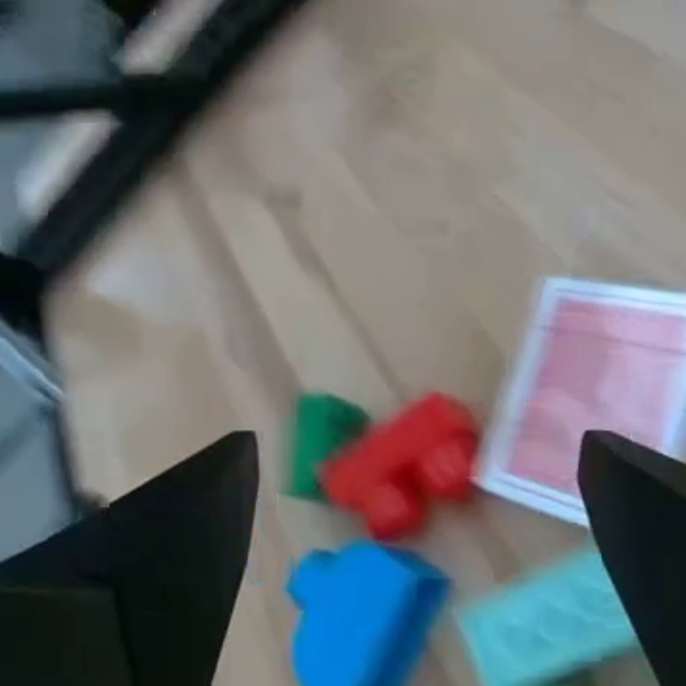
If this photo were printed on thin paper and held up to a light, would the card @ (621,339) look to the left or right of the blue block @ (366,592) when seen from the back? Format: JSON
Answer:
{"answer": "left"}
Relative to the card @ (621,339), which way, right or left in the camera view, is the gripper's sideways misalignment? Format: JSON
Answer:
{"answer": "left"}
